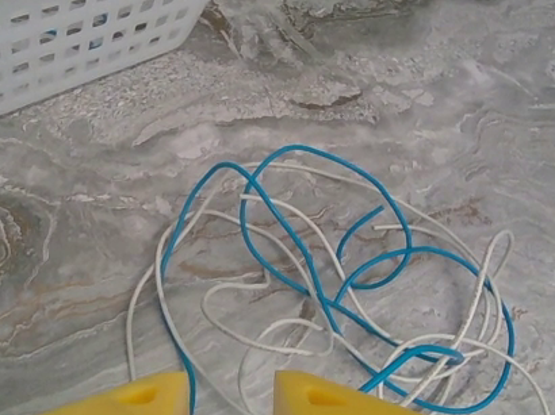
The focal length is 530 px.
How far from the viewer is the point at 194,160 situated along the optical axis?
22.7cm

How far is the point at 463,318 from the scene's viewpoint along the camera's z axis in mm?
218

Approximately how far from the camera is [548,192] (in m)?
0.268

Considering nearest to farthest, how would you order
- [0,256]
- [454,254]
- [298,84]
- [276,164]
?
[0,256], [454,254], [276,164], [298,84]

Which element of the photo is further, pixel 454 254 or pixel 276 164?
pixel 276 164

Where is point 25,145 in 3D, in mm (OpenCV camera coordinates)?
(-104, -26, 210)

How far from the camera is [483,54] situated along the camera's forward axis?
0.316 metres

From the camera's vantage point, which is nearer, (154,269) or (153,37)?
(154,269)

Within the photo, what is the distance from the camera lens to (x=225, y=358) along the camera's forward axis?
0.185m

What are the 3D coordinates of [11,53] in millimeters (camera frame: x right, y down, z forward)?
(-90, -53, 171)

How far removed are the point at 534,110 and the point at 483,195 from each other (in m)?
0.076

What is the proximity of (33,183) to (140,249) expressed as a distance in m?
0.051

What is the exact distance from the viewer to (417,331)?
209 mm

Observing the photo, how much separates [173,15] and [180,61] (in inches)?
1.56

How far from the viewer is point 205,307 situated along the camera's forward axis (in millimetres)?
192

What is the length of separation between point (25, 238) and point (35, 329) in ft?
0.117

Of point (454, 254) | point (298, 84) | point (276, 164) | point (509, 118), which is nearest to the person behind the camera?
point (454, 254)

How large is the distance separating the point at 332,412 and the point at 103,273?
0.443 ft

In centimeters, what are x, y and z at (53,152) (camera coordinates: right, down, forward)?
(-9.3, -2.3, 21.1)

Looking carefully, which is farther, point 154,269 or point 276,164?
point 276,164

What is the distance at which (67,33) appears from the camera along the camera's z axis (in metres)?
0.183

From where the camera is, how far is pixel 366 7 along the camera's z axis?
316 millimetres

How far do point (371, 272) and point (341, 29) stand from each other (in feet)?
0.490
